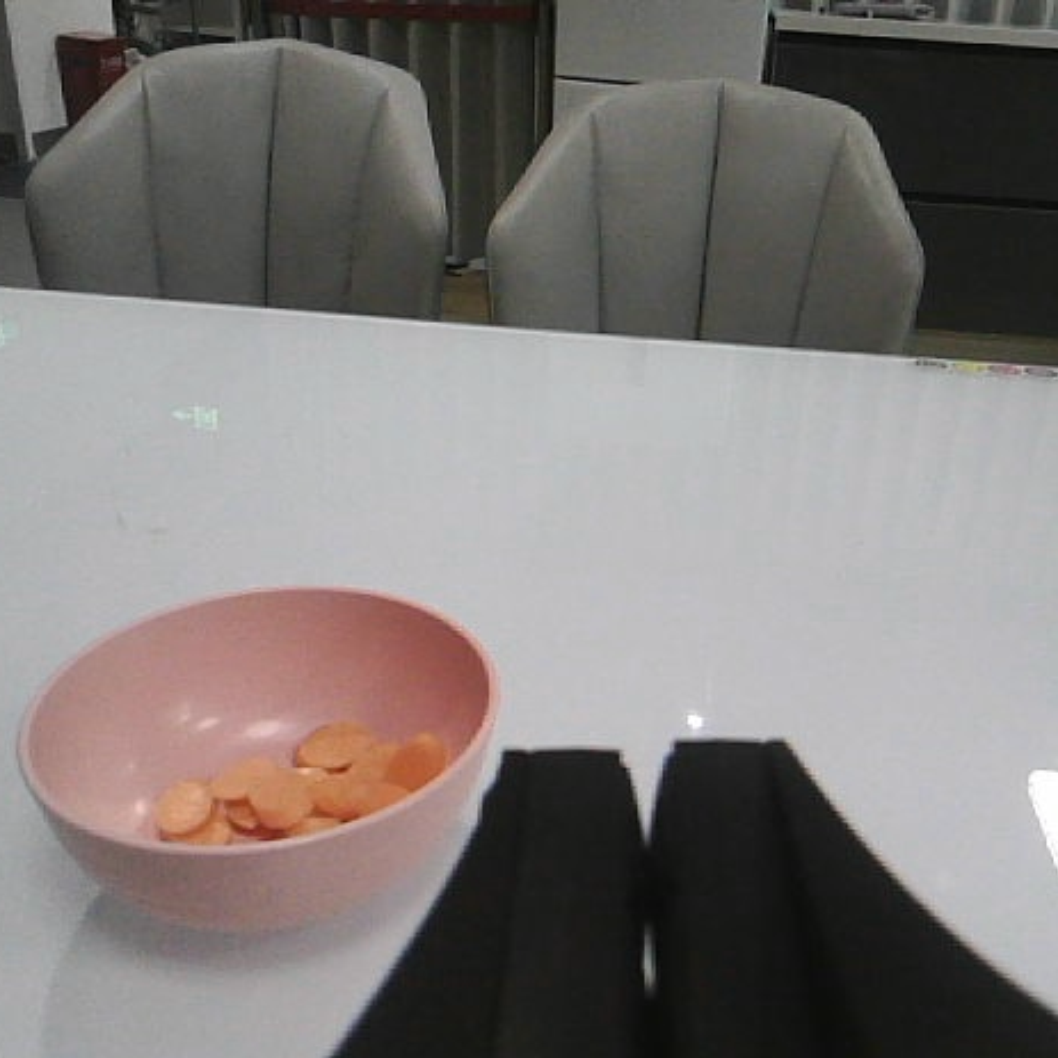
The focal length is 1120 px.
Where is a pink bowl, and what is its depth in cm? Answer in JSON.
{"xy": [211, 684], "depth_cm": 37.7}
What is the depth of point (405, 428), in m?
0.70
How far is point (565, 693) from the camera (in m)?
0.45
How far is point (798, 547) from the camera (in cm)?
57.9
